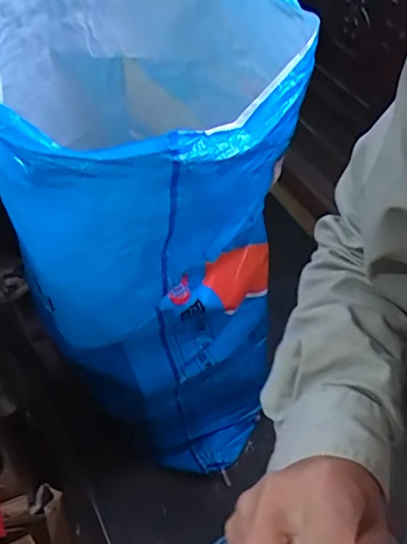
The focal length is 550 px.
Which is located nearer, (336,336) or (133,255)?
(336,336)

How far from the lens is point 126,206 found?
52.0cm

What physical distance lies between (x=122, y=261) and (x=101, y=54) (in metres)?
0.382

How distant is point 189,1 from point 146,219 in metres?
0.397

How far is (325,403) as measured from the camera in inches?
11.95

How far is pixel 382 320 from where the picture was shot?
34.4 centimetres

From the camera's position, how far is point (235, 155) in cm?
53.3

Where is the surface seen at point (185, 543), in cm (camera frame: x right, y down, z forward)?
(-3.4, 49.4, 93.9)

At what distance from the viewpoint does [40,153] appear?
19.17 inches

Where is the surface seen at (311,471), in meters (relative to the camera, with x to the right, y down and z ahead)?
(0.044, 0.081, 0.213)

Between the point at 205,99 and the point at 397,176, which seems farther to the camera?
the point at 205,99

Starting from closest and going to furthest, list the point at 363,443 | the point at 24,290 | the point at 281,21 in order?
the point at 363,443
the point at 281,21
the point at 24,290

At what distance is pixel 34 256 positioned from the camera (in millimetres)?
604

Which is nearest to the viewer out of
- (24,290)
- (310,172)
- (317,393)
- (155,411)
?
(317,393)

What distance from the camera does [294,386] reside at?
1.084 feet

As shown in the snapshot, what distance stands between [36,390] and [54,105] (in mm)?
620

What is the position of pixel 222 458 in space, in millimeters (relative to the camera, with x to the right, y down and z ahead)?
(38, 364, 1029)

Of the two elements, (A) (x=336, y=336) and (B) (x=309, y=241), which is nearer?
(A) (x=336, y=336)

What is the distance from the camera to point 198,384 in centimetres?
94.8

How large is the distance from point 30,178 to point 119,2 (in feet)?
1.325

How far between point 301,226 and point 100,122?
0.723m

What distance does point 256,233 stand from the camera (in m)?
0.841

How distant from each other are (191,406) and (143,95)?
1.699ft
